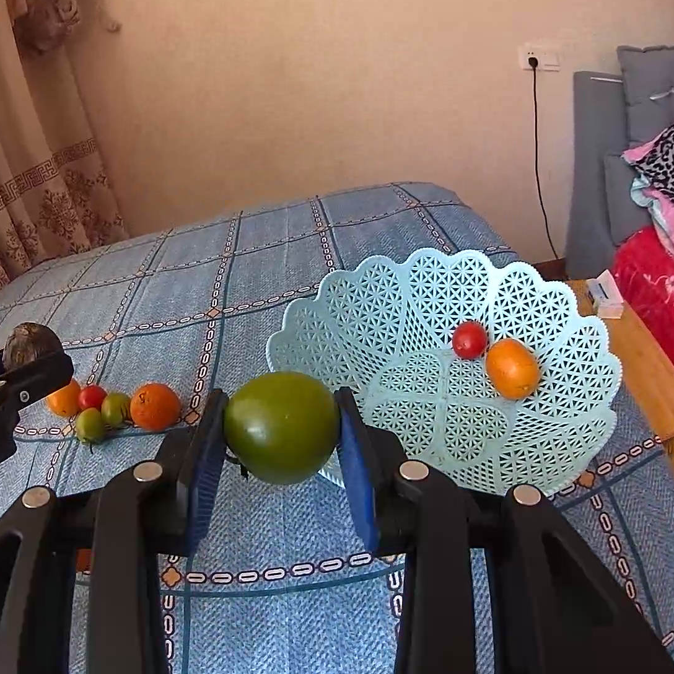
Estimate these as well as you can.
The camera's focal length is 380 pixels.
Would moving the red tomato near column 468, row 338 a bit to the right, as the camera sees it, bring it sideways closer to the green tomato near column 282, row 419? -> no
Suppose a lens blur is added that grows stronger with distance from the camera. Which of the orange fruit near column 513, row 369 or the green tomato near column 282, row 419 would be less blurred? -> the green tomato
Which arrow key, right or left, moves a cursor on this image from the green tomato near column 282, row 419 toward the red tomato near column 468, row 338? -> right
Sorting objects by depth in ascending order, with depth measured from the camera, which comes first, the red tomato near column 468, row 338 or the green tomato near column 282, row 419? -> the green tomato
